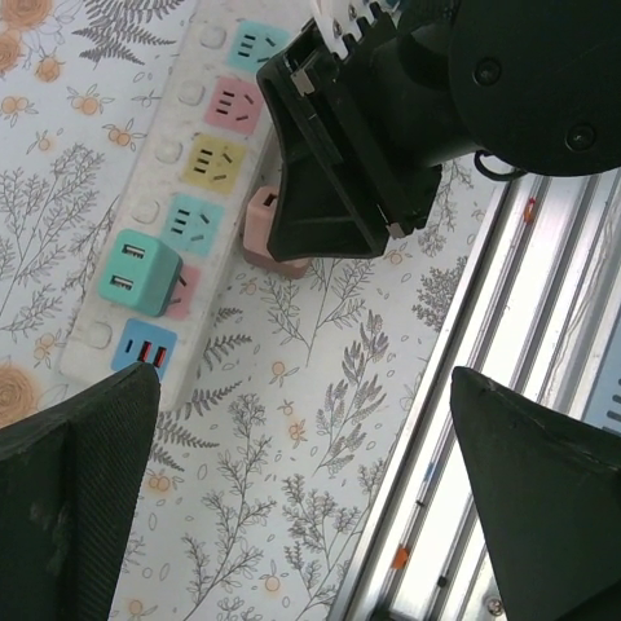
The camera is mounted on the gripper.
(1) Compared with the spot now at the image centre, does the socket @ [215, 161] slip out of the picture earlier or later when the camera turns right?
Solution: Earlier
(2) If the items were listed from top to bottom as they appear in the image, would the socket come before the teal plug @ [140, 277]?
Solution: Yes
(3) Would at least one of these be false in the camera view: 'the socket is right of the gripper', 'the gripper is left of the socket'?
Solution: Yes
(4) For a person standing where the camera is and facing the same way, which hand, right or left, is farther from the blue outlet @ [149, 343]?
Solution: Right
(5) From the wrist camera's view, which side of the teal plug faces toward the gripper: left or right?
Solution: Right
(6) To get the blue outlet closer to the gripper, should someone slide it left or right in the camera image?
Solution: Right
